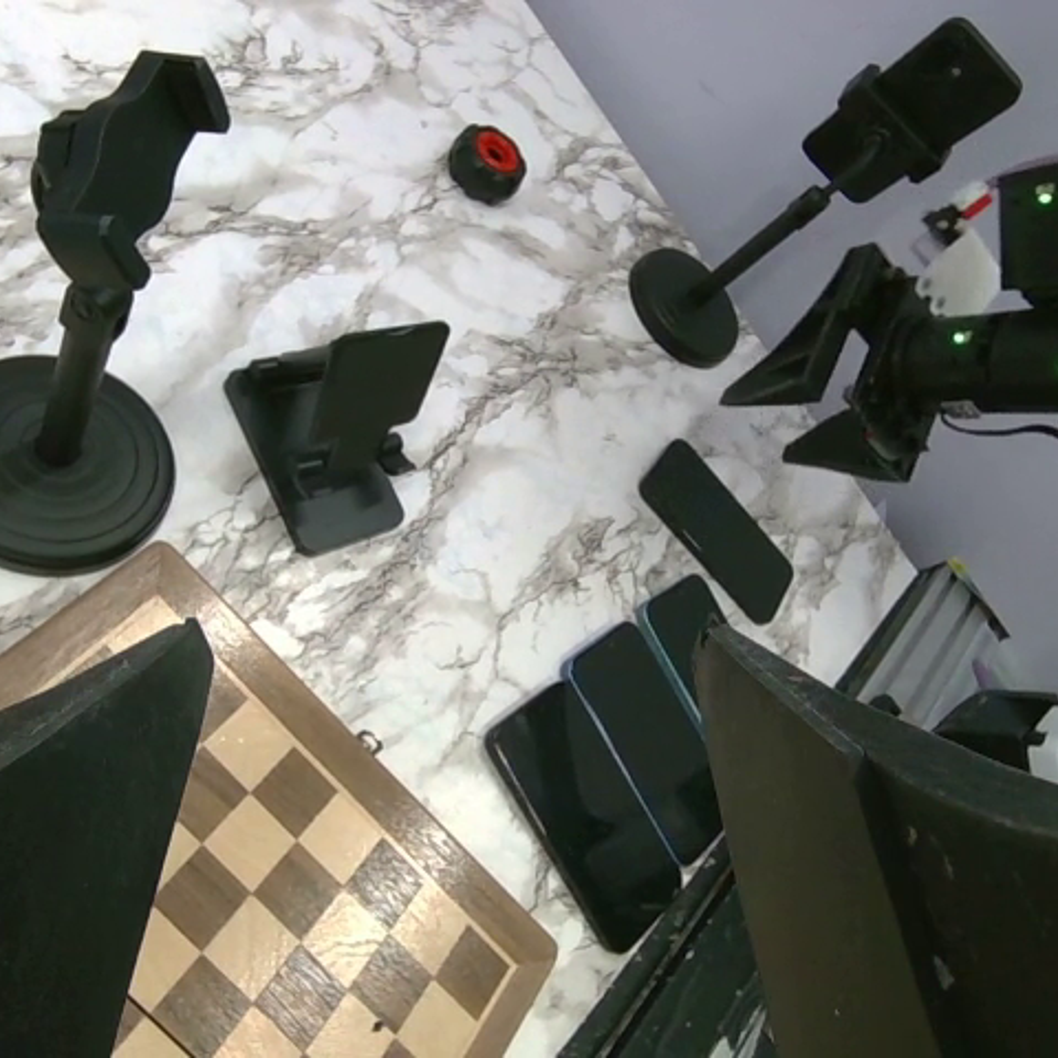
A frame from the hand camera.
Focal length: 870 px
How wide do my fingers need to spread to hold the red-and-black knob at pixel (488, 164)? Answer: 6 cm.
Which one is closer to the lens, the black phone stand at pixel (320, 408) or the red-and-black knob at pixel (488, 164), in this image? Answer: The black phone stand.
